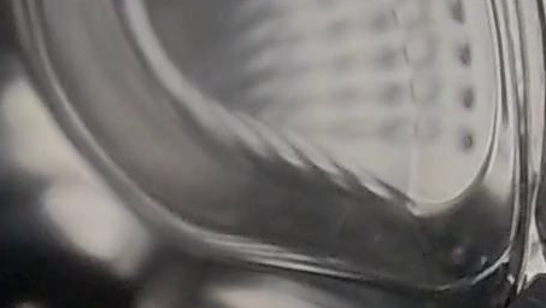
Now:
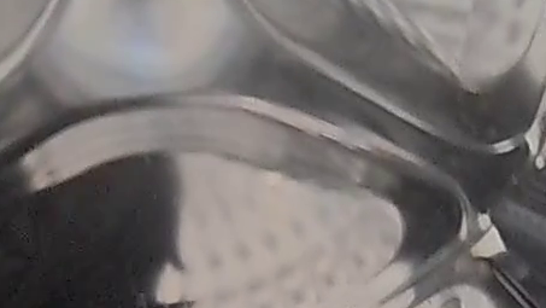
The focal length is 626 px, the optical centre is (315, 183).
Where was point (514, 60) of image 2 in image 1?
[473, 174]
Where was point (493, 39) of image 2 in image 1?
[443, 151]
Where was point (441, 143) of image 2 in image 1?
[405, 289]
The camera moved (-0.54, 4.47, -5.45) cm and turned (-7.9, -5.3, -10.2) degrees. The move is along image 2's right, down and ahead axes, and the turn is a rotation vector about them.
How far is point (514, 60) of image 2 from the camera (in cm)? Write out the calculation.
In image 1: (473, 174)
Lens distortion: too large to triangulate
Depth by eye ≈ 32.4 cm
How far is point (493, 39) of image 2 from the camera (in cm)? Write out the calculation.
In image 1: (443, 151)
Lens distortion: too large to triangulate
Depth by eye ≈ 32.2 cm
